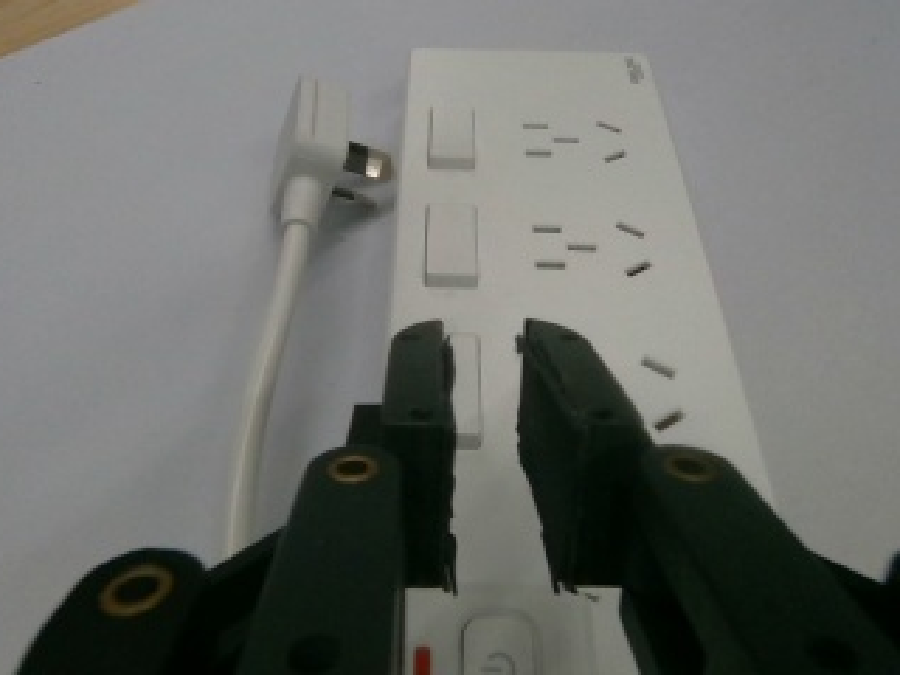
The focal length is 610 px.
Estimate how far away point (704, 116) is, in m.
0.236
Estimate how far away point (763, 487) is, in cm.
12.3
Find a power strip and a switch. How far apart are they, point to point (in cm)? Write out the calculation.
Power strip: pixel (549, 234), depth ≈ 16.9 cm
Switch: pixel (451, 265), depth ≈ 15.9 cm
Gap in the image plane ≈ 2.9 cm
Depth gap = 16.9 − 15.9 = 1.0 cm
Straight-line distance = √(gap in the image plane² + depth gap²) = √(2.9² + 1.0²) = 3.1 cm
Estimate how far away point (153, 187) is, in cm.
21.3
